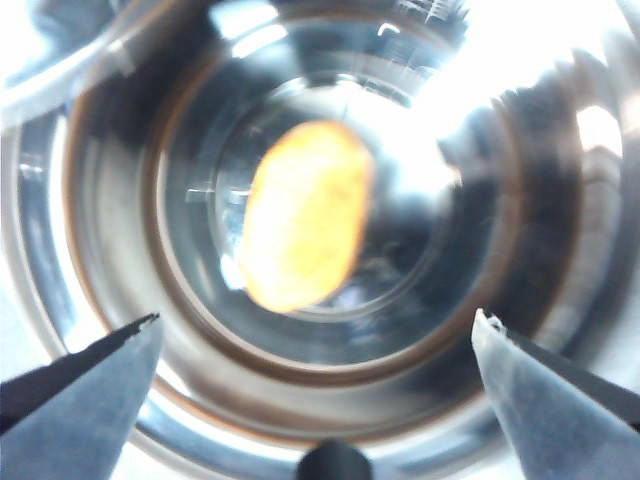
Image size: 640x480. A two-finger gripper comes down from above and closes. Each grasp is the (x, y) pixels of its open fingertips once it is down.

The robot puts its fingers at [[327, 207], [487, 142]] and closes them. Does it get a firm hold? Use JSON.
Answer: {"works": false, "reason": "finger_hits_object"}

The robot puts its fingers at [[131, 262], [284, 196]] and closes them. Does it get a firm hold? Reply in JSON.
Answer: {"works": false, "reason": "finger_hits_object"}

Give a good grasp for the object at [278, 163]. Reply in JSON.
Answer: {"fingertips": [[235, 204], [383, 235]]}

